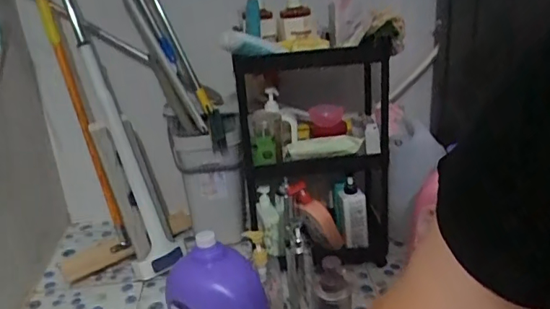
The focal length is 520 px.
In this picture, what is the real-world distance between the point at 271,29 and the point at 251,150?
0.30 metres

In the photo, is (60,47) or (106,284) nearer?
(60,47)

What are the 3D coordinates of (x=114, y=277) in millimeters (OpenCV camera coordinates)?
(-415, 318, 1333)

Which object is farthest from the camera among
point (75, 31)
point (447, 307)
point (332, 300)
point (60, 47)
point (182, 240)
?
point (182, 240)

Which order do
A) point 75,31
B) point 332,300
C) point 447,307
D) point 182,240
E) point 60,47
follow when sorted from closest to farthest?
1. point 447,307
2. point 332,300
3. point 60,47
4. point 75,31
5. point 182,240

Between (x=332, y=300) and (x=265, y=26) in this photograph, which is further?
(x=265, y=26)

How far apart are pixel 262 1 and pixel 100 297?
32.18 inches

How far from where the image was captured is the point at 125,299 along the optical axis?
1.27 meters

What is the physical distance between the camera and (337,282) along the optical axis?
959mm

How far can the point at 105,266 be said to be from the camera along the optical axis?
136.5 centimetres

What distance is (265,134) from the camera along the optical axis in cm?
124.4

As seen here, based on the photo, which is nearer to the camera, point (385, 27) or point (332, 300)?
point (332, 300)

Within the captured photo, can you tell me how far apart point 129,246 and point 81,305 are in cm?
18.3

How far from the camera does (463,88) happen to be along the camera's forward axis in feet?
4.42

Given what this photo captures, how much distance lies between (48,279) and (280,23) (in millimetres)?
890

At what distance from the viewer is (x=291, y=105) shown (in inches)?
56.86

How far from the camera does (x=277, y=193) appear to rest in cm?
130.4

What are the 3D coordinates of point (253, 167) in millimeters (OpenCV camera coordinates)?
(-53, 33, 1285)

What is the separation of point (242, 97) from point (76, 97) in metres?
0.42

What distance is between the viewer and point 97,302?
1.27 m

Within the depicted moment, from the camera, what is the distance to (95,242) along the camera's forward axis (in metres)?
1.46

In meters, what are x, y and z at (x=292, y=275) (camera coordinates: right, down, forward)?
(0.041, 0.279, 1.190)

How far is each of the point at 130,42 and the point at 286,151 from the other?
1.946 feet
